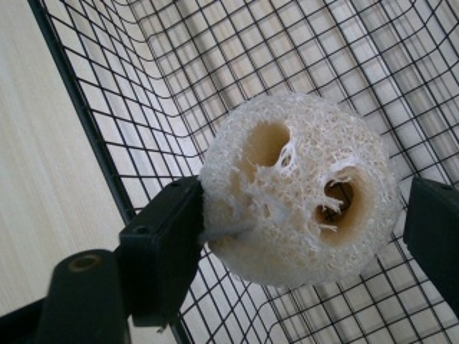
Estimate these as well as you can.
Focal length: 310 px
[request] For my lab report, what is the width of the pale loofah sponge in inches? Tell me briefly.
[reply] Looks like 2.1 inches.
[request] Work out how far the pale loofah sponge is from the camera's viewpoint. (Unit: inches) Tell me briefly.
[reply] About 3.4 inches.
